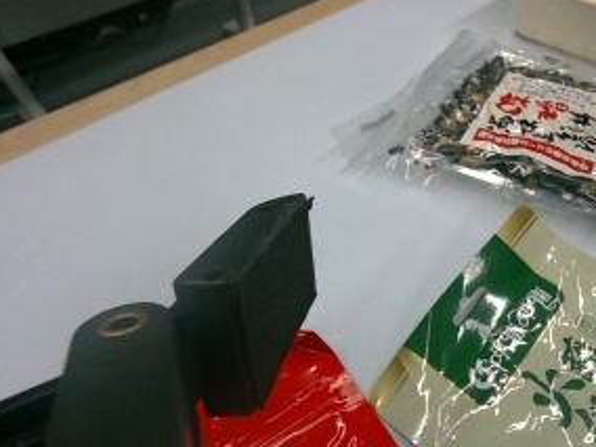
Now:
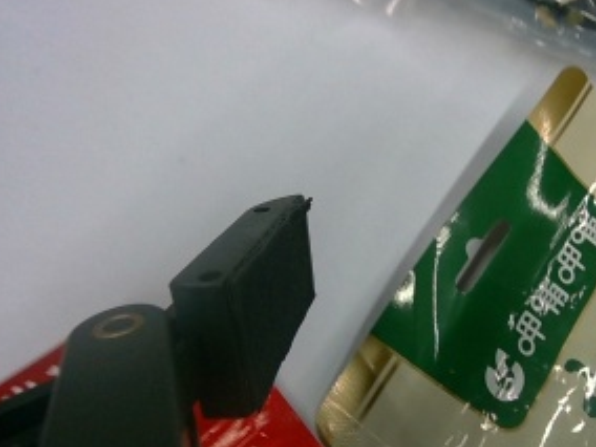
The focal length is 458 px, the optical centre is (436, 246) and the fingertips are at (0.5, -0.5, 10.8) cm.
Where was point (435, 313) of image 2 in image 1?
[441, 335]
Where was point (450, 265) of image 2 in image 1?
[451, 309]
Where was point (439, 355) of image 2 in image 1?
[443, 358]
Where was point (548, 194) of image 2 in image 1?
[511, 274]
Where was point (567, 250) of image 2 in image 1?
[524, 307]
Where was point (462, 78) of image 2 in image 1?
[466, 218]
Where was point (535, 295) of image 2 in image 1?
[503, 331]
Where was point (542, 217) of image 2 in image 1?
[508, 286]
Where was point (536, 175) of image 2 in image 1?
[502, 263]
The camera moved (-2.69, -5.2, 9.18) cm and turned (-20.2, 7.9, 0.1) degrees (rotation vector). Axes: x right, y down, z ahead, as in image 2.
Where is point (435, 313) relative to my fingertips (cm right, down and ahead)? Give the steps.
Match in image 1: (441, 335)
Lens distortion: small
With the camera's turn undone = (441, 335) rotated by (20.2, -7.9, -0.1) degrees = (377, 172)
Shift in y = 172 - 313 = -141 px
Pixels from centre = 172 - 246 = -74 px
Depth = (focal length × move down - pixels from centre × move ahead) / shift = (458 × (-5.2) - (-74) × 9.18) / (-141) = (-2381.6 - (-679.32)) / (-141) = -1702.28 / (-141) = 12.1 cm
Right of the camera = (x - centre x) × depth / focal length = (435 - 436) × 12.1 / 458 = 0.0 cm
Down from the camera = (y - centre y) × depth / focal length = (313 - 246) × 12.1 / 458 = 1.8 cm
From the fingertips = (right, down, depth) - fingertips = (0.0, 1.8, 12.1) - (0.5, -0.5, 10.8) = (-0.5, 2.3, 1.3) cm
Would the fingertips close on that exact spot? no
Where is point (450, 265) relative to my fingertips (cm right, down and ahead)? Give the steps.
Match in image 1: (451, 309)
Lens distortion: small
With the camera's turn undone = (451, 309) rotated by (20.2, -7.9, -0.1) degrees = (387, 145)
Shift in y = 145 - 265 = -120 px
Pixels from centre = 145 - 246 = -101 px
Depth = (focal length × move down - pixels from centre × move ahead) / shift = (458 × (-5.2) - (-101) × 9.18) / (-120) = (-2381.6 - (-927.18)) / (-120) = -1454.42 / (-120) = 12.1 cm
Right of the camera = (x - centre x) × depth / focal length = (450 - 436) × 12.1 / 458 = 0.4 cm
Down from the camera = (y - centre y) × depth / focal length = (265 - 246) × 12.1 / 458 = 0.5 cm
From the fingertips = (right, down, depth) - fingertips = (0.4, 0.5, 12.1) - (0.5, -0.5, 10.8) = (-0.1, 1.0, 1.3) cm
Would the fingertips close on that exact spot? maybe
